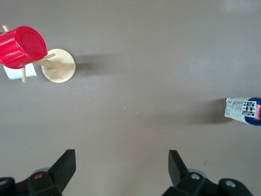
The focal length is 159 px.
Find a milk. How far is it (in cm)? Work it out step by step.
Pixel: (243, 110)
Opposite edges: (242, 97), (242, 121)
Span in the image = 121 − 97 = 24 px
True span ≈ 8.4 cm
Depth = focal length × true span ÷ span in the image = 159 × 8.4 ÷ 24 = 55.7 cm
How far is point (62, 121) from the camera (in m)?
0.617
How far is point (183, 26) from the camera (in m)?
0.580
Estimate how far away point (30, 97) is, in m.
0.608
